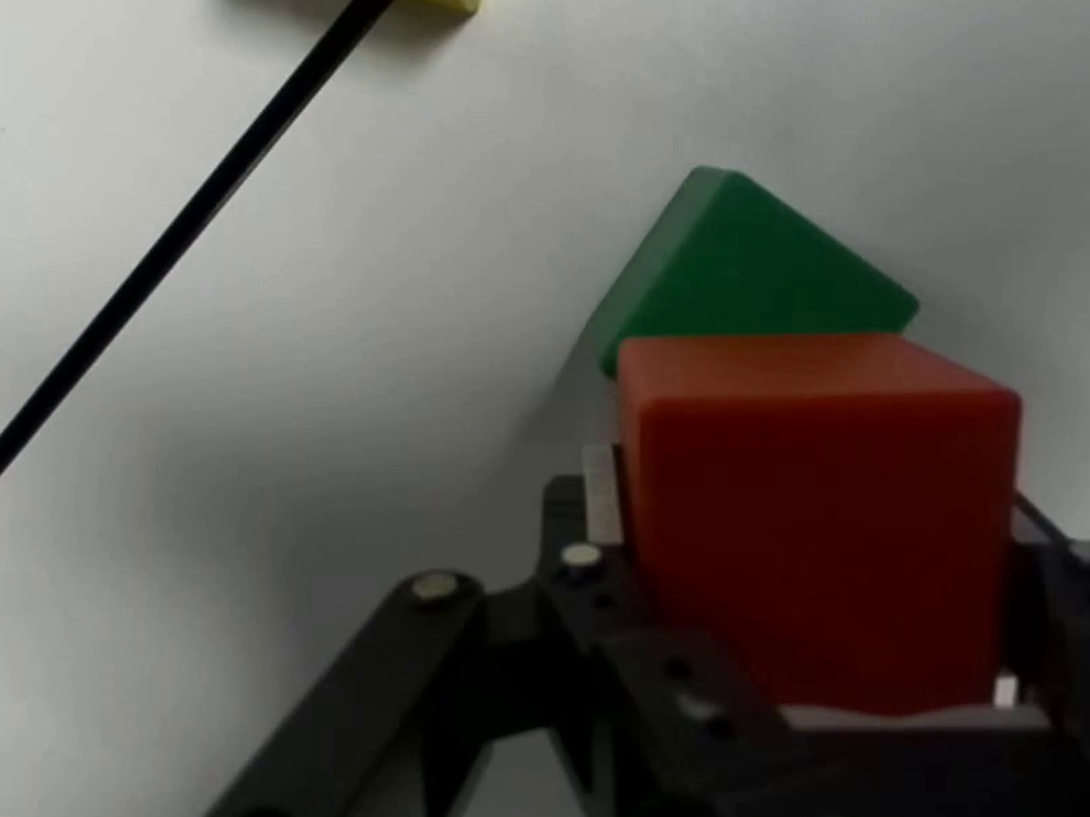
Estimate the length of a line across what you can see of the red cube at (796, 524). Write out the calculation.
True size ≈ 5.3 cm
Opposite edges: (628, 524), (1008, 524)
Apparent size = 1008 − 628 = 380 px
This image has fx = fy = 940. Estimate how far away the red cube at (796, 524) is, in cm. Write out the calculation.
Depth = focal length × true size / apparent size = 940 × 5.3 / 380 = 13.1 cm
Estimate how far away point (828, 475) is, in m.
0.128
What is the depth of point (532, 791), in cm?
27.7
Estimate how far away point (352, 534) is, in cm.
25.6
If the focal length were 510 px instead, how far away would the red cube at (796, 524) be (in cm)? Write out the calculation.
Depth = focal length × true size / apparent size = 510 × 5.3 / 380 = 7.1 cm
